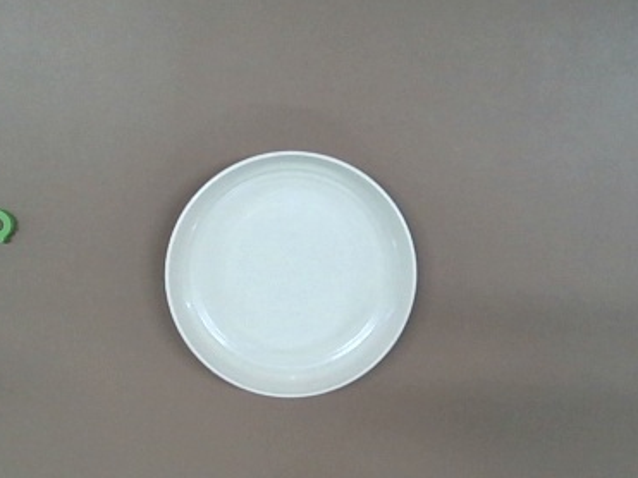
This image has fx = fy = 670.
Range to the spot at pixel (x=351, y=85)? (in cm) ~53.1 cm
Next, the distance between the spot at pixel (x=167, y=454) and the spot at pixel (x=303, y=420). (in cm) ~12.3 cm
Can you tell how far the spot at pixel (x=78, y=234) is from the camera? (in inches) ~21.0 in
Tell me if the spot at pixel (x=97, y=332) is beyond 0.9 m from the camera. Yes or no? no
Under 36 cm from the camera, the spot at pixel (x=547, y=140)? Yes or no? no
